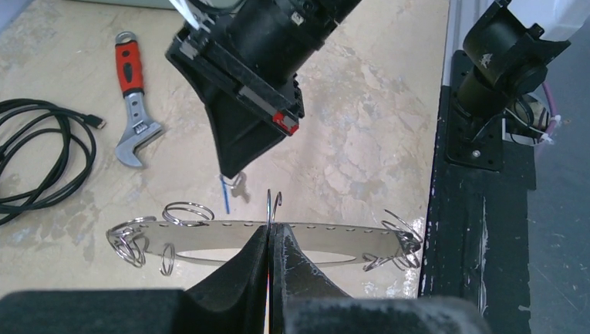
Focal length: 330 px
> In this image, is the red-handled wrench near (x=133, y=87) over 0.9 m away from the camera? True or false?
False
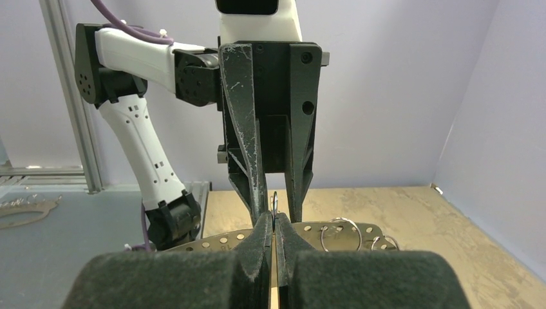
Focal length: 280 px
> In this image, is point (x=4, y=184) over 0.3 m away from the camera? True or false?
True
